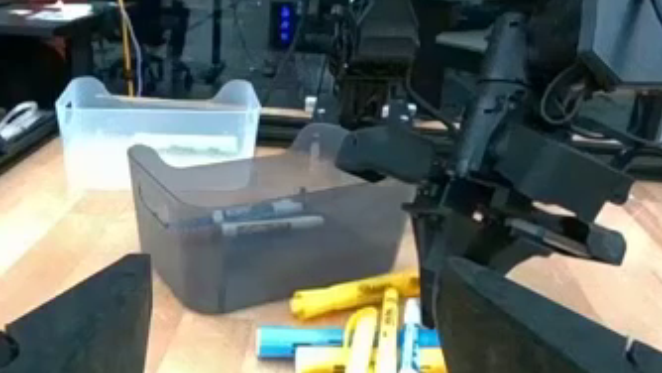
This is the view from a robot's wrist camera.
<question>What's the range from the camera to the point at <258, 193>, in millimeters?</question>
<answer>538</answer>
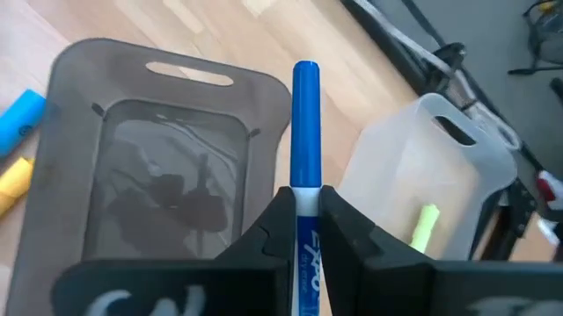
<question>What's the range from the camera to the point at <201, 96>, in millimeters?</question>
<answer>253</answer>
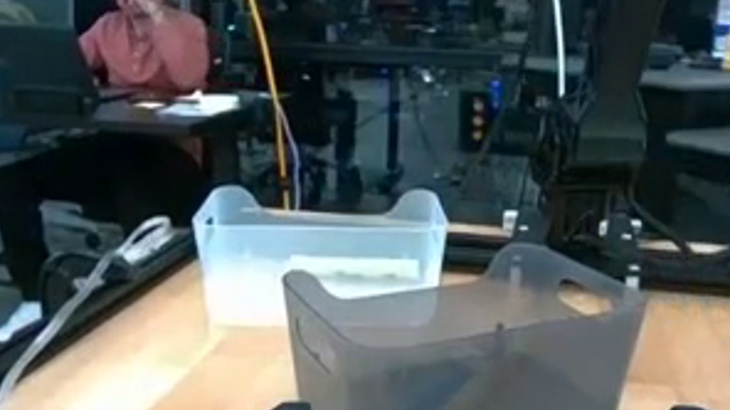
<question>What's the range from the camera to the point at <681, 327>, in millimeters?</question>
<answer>641</answer>
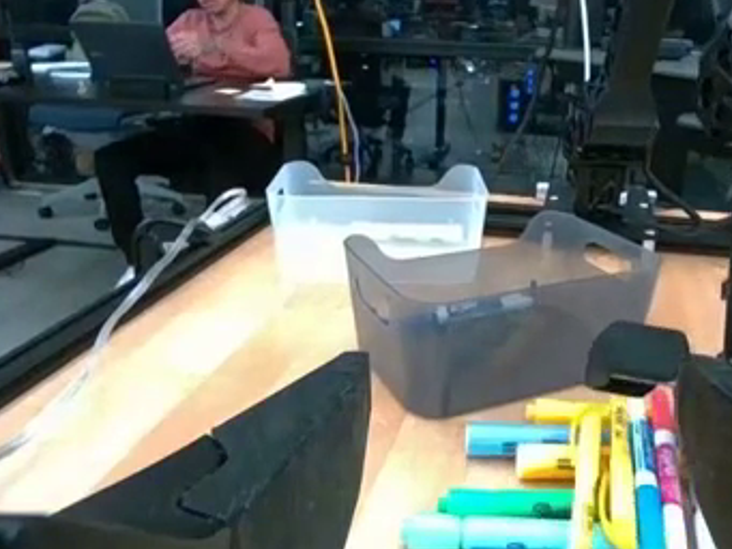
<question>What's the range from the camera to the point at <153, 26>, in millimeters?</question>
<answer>2288</answer>
